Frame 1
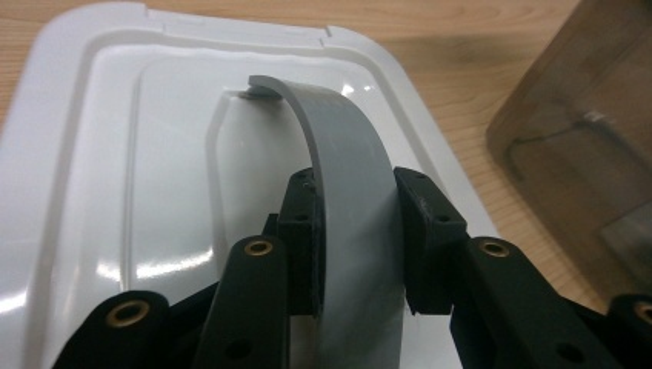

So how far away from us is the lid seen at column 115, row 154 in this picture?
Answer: Around 116 millimetres.
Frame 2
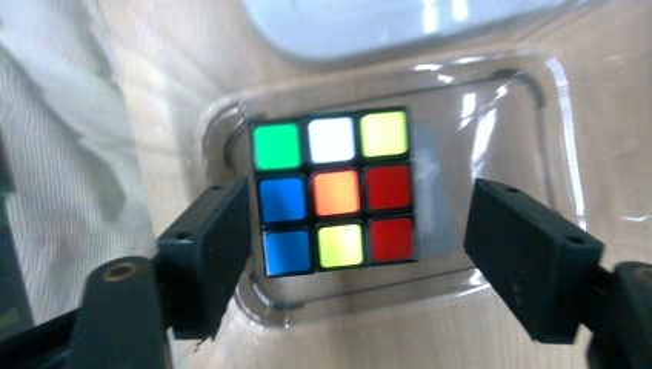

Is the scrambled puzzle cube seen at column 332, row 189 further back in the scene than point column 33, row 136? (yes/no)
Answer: No.
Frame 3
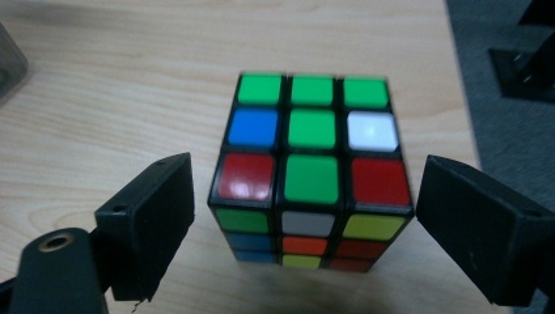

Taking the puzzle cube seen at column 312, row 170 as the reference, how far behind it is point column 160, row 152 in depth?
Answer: 77 millimetres behind.
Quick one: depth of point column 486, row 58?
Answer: It's 1201 millimetres away.
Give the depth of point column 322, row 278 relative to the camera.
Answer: Point column 322, row 278 sits about 117 millimetres away.
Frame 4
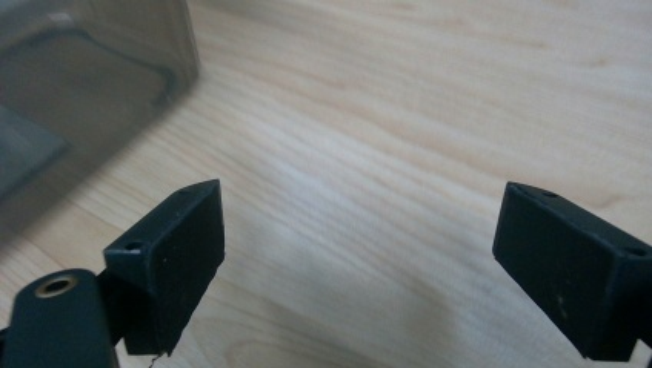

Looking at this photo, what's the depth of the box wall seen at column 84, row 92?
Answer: It's about 174 millimetres away.
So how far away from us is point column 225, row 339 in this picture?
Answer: Estimated at 108 millimetres.
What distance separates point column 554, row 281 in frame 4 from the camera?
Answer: Depth: 74 millimetres.
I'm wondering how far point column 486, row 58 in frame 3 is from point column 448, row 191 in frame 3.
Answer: Estimated: 1469 millimetres.
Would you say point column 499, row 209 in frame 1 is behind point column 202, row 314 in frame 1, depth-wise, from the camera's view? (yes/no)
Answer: Yes.
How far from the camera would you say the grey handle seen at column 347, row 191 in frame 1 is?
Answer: The camera is 80 millimetres from the grey handle seen at column 347, row 191 in frame 1.
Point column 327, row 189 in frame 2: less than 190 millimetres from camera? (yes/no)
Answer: Yes.
